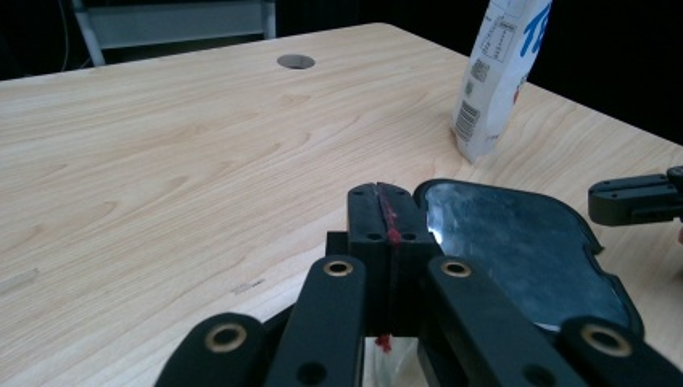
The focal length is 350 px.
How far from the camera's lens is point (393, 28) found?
1.986ft

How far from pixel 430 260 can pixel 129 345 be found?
171 mm

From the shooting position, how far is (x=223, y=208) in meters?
0.25

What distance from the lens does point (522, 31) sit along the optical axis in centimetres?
25.5

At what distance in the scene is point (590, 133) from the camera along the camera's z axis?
39.4cm

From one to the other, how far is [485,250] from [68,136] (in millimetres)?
336

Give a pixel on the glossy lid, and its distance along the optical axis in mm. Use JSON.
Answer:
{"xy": [516, 249], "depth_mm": 118}

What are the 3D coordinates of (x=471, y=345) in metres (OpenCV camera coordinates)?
(0.020, 0.023, 0.053)

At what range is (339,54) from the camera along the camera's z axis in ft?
1.61

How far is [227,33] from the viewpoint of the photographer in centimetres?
154.3

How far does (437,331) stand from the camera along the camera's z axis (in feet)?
0.23

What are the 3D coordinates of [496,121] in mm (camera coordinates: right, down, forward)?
(134, -62, 301)

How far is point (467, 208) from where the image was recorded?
0.15m

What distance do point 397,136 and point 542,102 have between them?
231 mm

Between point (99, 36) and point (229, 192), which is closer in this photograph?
point (229, 192)

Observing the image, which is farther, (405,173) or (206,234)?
(405,173)

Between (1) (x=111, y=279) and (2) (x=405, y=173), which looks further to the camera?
(2) (x=405, y=173)

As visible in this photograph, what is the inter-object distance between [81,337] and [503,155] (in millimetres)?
348
